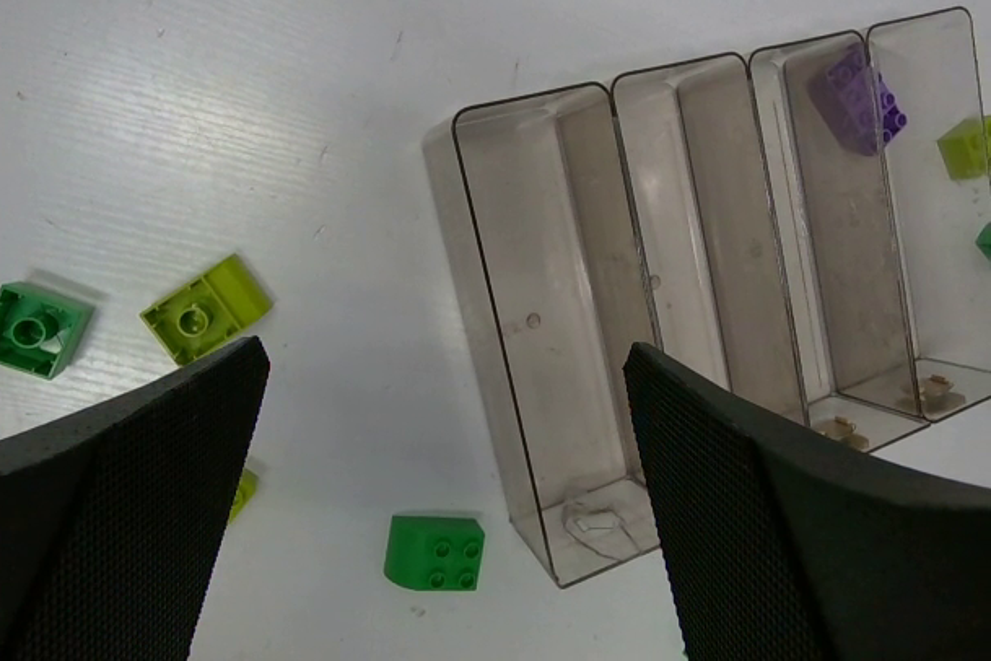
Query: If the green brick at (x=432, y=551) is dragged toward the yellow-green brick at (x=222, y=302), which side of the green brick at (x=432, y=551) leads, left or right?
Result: Left.
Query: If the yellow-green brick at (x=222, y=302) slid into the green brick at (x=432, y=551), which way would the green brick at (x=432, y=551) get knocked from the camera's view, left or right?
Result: Right.
